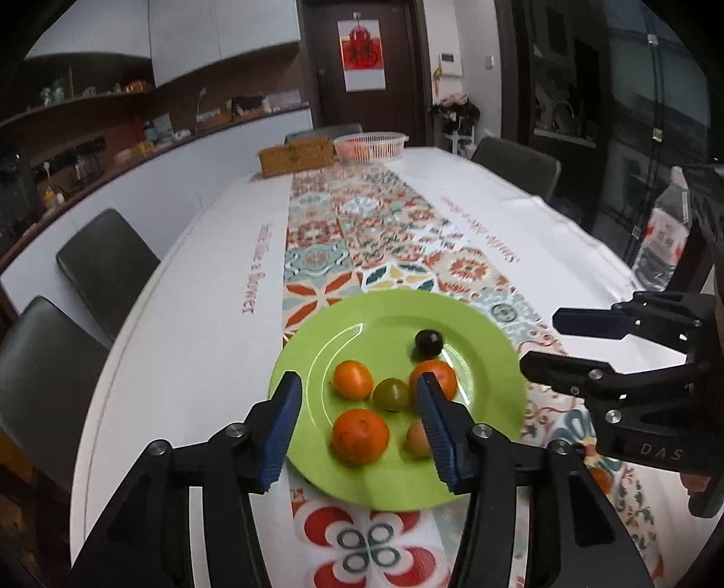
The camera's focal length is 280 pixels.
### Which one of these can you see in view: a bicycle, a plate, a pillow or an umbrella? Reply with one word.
Plate

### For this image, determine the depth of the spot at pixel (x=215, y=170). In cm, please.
151.9 centimetres

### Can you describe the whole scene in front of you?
I'm looking along a long white table with a patterned strip down its middle and dark chairs on both sides. A green plate holding several round, fruit-like items sits near my gripper, and another black gripper reaches in from the right. Behind the table are a counter with shelves and cabinets on the left and a dark door with a red-and-white hanging on it.

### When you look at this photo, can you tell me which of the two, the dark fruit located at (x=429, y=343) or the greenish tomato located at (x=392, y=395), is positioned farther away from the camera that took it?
the dark fruit

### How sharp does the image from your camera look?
Slightly soft, with blurry fine detail

